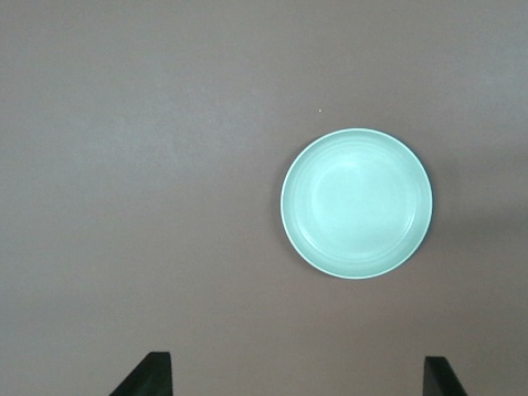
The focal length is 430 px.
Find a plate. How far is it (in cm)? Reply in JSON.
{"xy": [357, 190], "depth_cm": 53.0}
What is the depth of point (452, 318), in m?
0.551
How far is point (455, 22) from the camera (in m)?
0.494
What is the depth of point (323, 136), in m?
0.518
